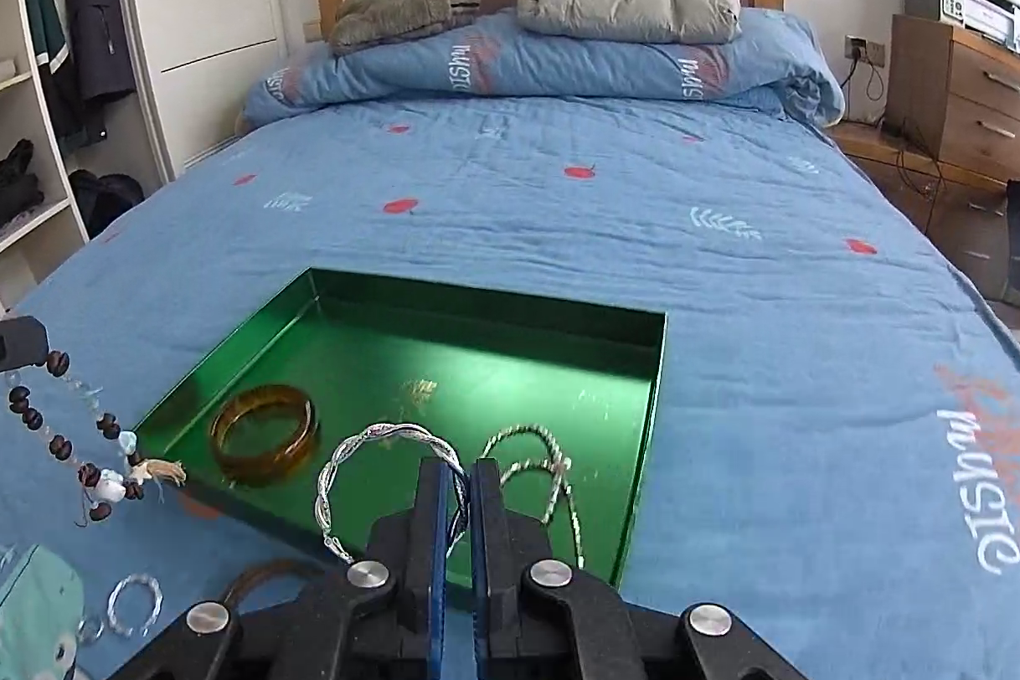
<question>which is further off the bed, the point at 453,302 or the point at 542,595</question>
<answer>point at 542,595</answer>
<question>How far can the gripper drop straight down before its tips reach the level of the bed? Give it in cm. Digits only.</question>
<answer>12.7</answer>
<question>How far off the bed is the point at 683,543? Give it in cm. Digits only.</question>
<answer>0.0</answer>
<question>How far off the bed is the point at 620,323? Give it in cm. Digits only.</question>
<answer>2.4</answer>
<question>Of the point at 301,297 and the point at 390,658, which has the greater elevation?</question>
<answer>point at 390,658</answer>
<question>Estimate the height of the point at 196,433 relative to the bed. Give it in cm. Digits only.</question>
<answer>0.0</answer>
